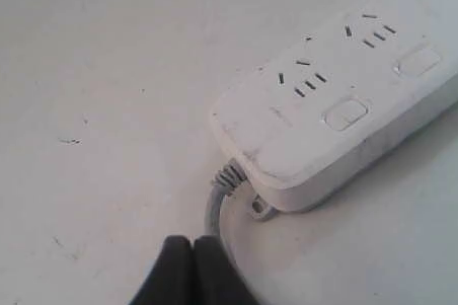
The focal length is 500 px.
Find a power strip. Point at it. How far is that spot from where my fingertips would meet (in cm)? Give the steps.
Where the fingertips would meet: pixel (192, 272), depth: about 12.0 cm
Power strip: pixel (369, 71), depth: about 22.4 cm
Ahead = object depth - fingertip depth = 22.4 - 12.0 = 10.4 cm
Right of the fingertips: about 8.0 cm
Down from the fingertips: about -6.2 cm
Distance = sqrt(ahead^2 + right^2 + down^2) = sqrt(10.4^2 + 8.0^2 + (-6.2)^2) = 14.5 cm
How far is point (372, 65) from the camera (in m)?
0.225
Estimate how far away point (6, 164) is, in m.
0.315
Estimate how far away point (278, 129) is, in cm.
22.2
